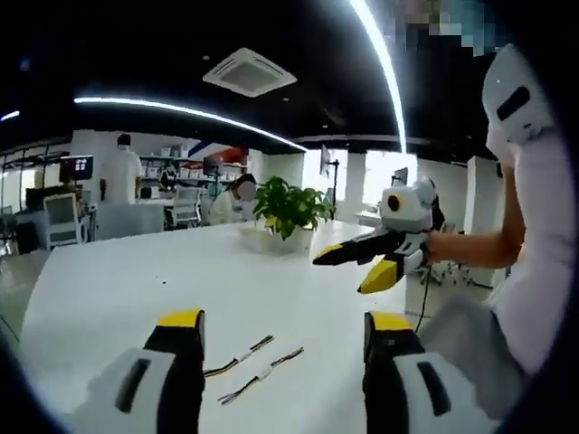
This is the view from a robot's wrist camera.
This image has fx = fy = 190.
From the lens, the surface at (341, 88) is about 2.4m away.
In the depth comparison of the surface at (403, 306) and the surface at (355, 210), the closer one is the surface at (403, 306).
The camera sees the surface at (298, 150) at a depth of 5.6m.
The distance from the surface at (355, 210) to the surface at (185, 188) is 4.2m.
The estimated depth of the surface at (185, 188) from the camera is 2.6m.
